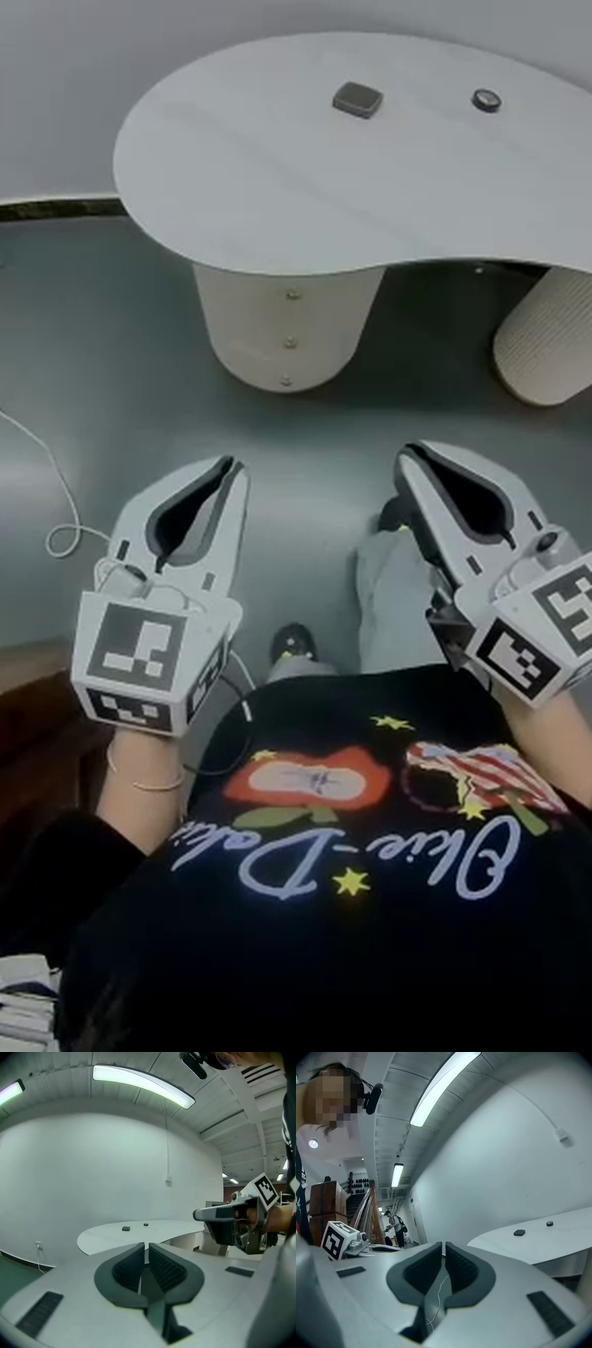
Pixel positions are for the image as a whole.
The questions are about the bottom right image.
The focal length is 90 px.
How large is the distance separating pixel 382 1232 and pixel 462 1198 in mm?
2305

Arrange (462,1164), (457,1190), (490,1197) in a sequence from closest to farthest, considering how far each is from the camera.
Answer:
1. (490,1197)
2. (462,1164)
3. (457,1190)

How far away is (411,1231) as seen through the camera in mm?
3956

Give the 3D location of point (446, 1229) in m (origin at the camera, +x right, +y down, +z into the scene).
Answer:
(0.052, 0.579, 1.684)

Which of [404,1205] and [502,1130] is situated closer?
[502,1130]

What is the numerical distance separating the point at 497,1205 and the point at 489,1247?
531mm

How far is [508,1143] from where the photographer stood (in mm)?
657

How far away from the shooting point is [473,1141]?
3.194 ft

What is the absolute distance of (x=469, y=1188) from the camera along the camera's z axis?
1144 mm

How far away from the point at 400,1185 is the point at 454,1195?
245.4 centimetres

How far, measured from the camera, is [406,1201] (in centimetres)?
387.4

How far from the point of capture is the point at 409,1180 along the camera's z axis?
312.6cm

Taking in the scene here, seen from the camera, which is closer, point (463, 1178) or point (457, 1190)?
point (463, 1178)

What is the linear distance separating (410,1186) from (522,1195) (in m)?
3.26

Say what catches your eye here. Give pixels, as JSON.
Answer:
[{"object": "table", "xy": [562, 1237]}]

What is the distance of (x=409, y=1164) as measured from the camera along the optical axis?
235.9 centimetres

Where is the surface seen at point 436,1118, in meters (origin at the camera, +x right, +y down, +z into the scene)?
(-0.142, -1.456, 1.220)

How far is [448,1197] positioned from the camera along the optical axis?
5.015ft
